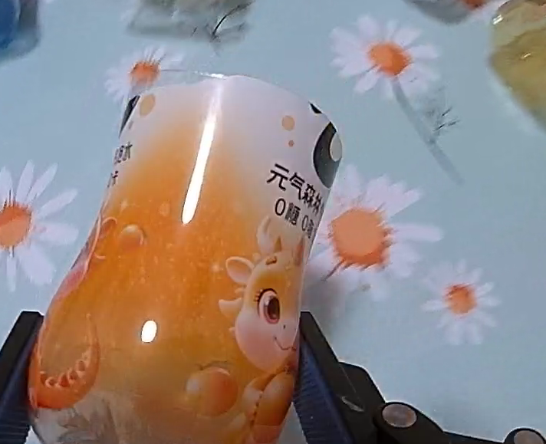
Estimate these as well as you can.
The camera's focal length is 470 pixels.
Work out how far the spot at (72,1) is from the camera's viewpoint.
24.8 centimetres

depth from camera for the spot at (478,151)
21.7 centimetres

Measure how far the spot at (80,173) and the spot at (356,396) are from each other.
16.5 centimetres

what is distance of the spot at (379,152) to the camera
21.3 centimetres

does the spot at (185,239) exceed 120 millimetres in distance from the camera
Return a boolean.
False

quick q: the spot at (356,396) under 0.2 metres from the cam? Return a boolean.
True

